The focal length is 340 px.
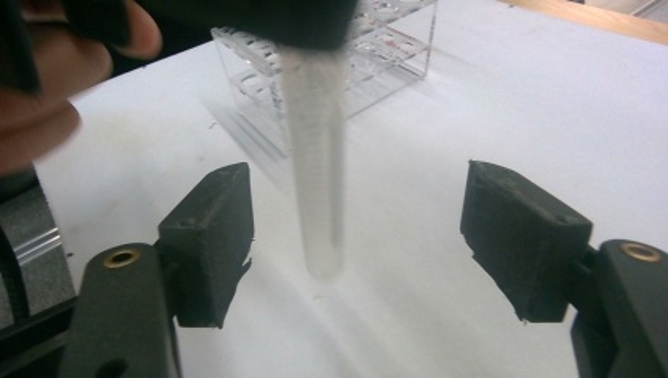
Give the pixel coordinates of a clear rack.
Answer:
[394,48]

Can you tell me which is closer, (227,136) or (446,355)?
(446,355)

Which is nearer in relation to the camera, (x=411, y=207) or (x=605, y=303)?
(x=605, y=303)

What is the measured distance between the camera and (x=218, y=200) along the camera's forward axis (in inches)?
3.15

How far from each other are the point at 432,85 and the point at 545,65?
0.11 m

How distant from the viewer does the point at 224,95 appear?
32.3 centimetres

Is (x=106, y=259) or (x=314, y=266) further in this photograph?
(x=314, y=266)

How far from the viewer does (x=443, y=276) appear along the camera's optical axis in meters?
0.19

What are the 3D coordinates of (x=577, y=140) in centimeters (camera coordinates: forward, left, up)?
(24.4, -17.5, 3.4)

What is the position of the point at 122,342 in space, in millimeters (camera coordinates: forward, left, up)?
(51, 32, -23)

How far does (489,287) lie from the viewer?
18.0 cm

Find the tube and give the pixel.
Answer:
(315, 158)

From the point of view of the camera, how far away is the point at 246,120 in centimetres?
29.3

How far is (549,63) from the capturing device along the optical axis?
31.1cm

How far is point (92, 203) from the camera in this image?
245mm

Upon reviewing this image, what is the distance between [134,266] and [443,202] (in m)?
0.19

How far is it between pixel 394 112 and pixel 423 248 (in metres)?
0.13

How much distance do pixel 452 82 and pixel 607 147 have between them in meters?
0.13

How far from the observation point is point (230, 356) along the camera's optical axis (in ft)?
0.56

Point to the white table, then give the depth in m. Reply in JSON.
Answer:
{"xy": [487, 101], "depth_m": 0.283}
